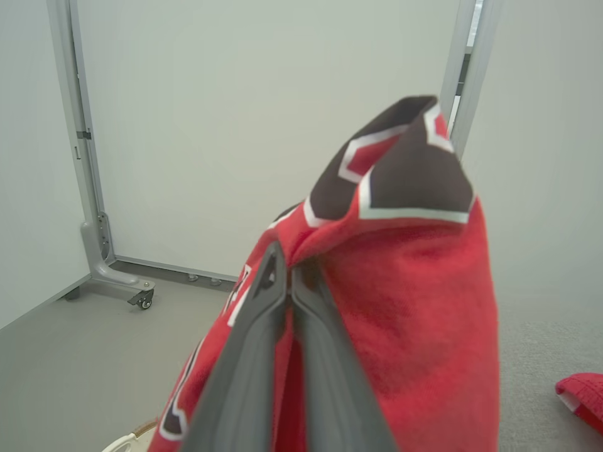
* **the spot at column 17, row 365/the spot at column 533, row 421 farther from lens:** the spot at column 17, row 365
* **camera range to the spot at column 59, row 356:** 71.3 cm
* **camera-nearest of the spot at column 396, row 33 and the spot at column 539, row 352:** the spot at column 539, row 352
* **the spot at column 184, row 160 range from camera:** 86.5 cm
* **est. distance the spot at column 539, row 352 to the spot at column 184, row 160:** 85.7 cm
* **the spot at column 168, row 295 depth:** 97.5 cm
